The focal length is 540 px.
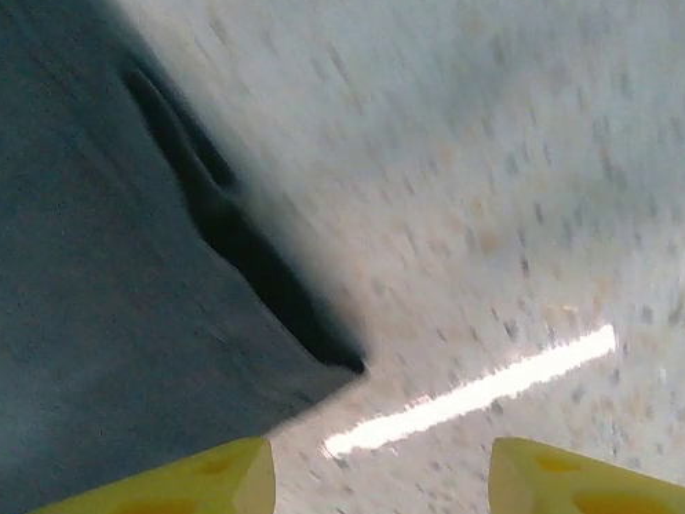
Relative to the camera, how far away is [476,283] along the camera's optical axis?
12.9 cm

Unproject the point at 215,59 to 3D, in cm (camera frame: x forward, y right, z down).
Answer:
(12.9, -3.0, -4.6)

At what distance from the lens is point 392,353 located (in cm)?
14.2

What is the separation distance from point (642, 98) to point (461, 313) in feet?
0.203

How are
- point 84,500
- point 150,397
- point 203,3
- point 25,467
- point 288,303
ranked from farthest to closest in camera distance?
1. point 25,467
2. point 150,397
3. point 288,303
4. point 203,3
5. point 84,500

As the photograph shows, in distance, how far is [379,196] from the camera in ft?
0.422

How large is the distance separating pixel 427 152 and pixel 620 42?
44 mm

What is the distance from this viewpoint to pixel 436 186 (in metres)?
0.124

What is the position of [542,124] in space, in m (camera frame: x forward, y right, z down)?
(0.112, 0.042, -0.028)

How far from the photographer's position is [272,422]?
0.531ft

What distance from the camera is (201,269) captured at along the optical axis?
150mm

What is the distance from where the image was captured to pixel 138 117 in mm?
140

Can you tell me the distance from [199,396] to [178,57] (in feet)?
0.317

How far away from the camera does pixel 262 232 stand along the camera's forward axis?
0.463 feet

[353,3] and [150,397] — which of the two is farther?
[150,397]

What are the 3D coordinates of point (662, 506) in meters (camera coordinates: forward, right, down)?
(0.064, 0.040, 0.031)

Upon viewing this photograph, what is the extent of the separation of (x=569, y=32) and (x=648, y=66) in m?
0.017

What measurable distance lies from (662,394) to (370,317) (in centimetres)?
7.3

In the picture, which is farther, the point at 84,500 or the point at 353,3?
the point at 353,3

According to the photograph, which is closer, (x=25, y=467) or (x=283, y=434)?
(x=283, y=434)

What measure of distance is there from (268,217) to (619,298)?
8.7 centimetres

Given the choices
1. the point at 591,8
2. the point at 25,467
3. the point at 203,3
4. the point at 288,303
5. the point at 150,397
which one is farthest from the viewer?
the point at 25,467

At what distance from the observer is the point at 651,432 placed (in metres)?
0.128
